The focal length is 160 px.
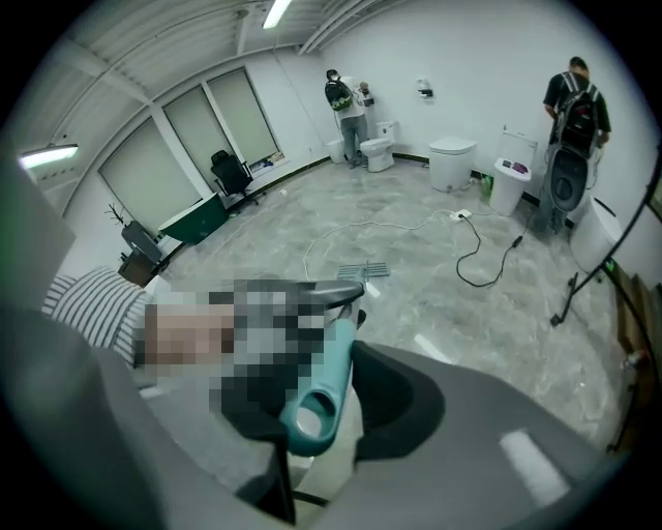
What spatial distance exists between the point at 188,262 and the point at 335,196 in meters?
2.497

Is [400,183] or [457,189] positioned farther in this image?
[400,183]

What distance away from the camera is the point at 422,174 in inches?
70.01

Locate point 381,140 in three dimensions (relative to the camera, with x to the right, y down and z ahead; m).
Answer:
(0.702, -1.777, 1.855)

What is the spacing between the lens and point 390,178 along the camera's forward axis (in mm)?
1872

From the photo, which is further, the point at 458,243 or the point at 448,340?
the point at 458,243

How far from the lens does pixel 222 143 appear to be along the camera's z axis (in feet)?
7.228

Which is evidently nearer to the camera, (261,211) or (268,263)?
(268,263)

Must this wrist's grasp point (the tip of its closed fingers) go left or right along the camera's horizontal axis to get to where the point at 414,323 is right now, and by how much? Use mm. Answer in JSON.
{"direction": "right", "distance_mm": 432}

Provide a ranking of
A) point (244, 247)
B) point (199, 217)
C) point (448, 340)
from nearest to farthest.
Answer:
point (448, 340), point (244, 247), point (199, 217)

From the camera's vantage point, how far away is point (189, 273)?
1.727 metres

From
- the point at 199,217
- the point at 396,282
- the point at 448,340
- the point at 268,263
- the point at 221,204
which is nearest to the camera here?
the point at 448,340

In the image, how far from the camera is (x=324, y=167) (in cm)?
292.3

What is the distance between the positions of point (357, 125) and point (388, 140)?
55.8cm

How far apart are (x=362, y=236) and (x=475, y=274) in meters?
0.857

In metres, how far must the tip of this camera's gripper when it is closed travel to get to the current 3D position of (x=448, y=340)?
0.840

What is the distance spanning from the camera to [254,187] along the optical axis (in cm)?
290.4

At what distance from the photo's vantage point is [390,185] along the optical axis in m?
1.739

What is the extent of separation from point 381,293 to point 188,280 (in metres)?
2.207

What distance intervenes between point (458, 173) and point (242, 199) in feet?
11.375

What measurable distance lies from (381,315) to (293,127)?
3.720 metres

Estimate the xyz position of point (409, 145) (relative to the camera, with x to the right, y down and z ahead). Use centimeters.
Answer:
(127.0, -196.0, 207.4)

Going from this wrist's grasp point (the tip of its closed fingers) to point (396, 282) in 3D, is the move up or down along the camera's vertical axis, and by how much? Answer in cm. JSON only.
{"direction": "down", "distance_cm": 6.0}

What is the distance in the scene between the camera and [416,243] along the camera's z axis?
106.2 centimetres

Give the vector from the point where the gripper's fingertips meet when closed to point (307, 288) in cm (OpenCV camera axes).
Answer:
(-2.1, -2.5, 6.8)

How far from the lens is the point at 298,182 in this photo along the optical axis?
2.664 meters

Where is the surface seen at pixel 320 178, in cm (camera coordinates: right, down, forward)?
(-21.3, -147.5, 251.1)
